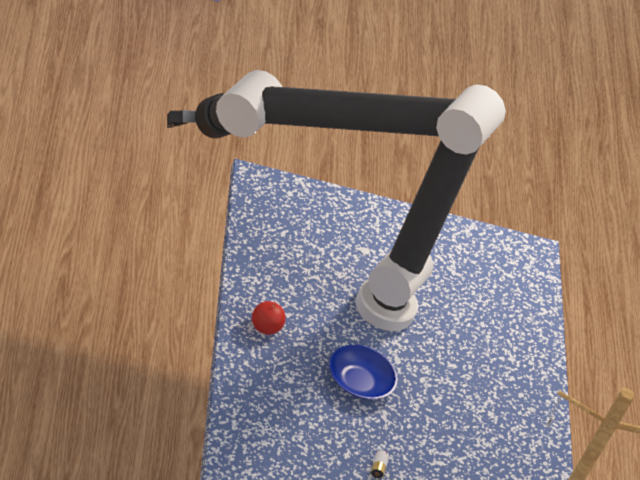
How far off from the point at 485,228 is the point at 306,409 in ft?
2.441

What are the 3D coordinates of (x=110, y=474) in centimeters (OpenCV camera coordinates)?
(-45.1, 50.5, 482.2)

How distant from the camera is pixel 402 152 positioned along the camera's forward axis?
5.900 m

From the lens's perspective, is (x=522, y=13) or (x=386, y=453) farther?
(x=522, y=13)

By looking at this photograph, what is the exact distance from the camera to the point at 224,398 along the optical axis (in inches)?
165.91

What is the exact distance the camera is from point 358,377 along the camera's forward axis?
4.355 m

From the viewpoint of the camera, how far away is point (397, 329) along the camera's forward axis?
447.9cm

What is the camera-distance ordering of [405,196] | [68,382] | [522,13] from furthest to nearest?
[522,13], [405,196], [68,382]

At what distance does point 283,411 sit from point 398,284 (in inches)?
14.32

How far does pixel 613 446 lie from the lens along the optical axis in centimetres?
535.3

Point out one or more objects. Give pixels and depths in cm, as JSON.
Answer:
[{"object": "bowl", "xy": [363, 371], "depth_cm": 437.1}]

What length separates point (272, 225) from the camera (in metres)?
4.597

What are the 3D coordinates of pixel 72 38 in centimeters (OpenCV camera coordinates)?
(-64.3, -52.4, 582.2)

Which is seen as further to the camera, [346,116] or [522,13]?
[522,13]

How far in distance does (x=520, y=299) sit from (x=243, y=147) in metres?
1.271

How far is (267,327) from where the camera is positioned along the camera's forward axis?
433.0 cm

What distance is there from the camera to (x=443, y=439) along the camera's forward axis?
4311 millimetres

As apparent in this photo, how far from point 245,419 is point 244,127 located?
555mm
